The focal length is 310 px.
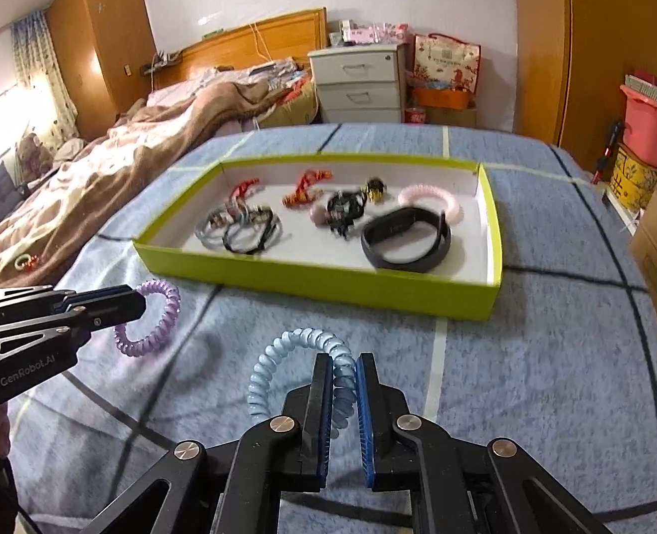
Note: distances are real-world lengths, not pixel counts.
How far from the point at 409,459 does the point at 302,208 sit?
0.772ft

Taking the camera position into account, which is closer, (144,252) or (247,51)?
(144,252)

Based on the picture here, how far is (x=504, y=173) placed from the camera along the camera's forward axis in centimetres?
28.0

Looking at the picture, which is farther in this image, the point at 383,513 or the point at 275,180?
the point at 275,180

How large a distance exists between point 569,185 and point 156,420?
1.381 feet

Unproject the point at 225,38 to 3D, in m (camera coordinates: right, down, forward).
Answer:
(-0.674, -1.482, 1.512)

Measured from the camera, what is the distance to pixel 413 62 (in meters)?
1.290

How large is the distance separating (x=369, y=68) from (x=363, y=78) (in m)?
0.057

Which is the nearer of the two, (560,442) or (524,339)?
(560,442)

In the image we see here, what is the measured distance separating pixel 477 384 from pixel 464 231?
4.92 inches

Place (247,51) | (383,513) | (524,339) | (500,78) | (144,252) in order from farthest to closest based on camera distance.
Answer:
(247,51), (500,78), (144,252), (524,339), (383,513)

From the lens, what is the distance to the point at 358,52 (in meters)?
1.079

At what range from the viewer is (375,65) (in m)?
1.103

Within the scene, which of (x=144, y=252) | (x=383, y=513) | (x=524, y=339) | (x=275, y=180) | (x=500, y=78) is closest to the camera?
(x=383, y=513)

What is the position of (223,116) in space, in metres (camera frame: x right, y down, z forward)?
(-0.318, -0.456, 0.813)

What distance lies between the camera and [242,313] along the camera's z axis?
196mm

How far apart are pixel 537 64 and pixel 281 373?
1408 millimetres

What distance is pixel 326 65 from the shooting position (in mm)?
1158

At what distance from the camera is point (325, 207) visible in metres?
0.268

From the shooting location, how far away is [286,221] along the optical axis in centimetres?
26.2

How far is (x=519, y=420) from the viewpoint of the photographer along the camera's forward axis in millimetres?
116

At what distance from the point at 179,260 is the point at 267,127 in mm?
1000

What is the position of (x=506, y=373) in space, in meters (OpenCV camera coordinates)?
(0.094, 0.055, 0.136)
